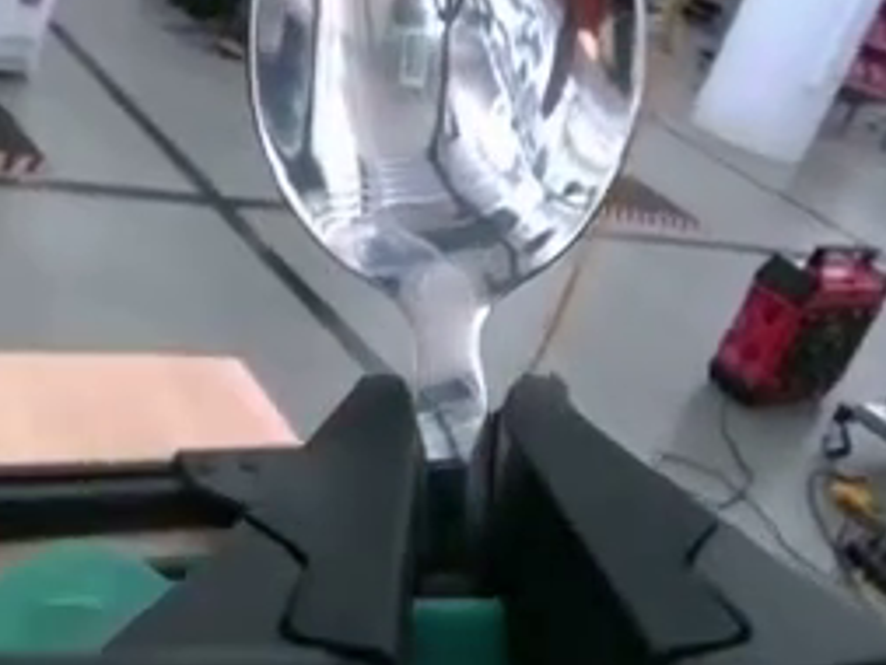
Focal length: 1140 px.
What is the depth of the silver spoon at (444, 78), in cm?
11.5
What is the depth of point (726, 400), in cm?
304.0
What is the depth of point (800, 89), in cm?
549.8
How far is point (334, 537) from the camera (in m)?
0.072
